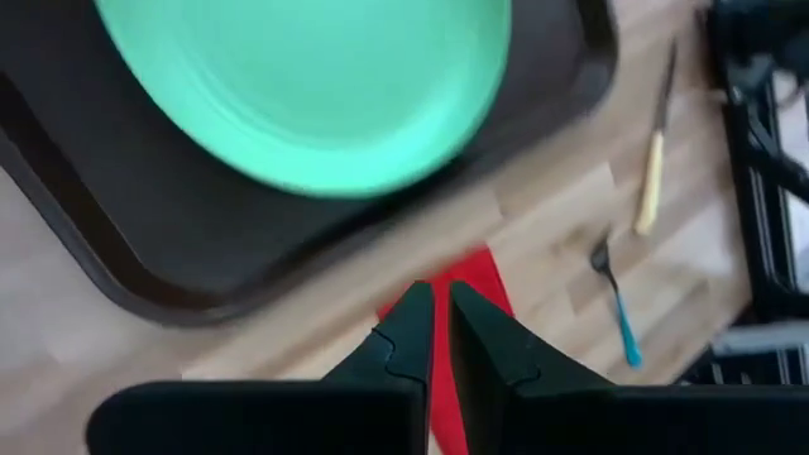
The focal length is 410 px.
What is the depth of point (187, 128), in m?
0.219
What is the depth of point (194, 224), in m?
0.264
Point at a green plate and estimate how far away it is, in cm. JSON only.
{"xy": [330, 92], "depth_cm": 28.2}
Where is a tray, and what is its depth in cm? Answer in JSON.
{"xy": [192, 240], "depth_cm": 26.4}
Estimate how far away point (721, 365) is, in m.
0.668
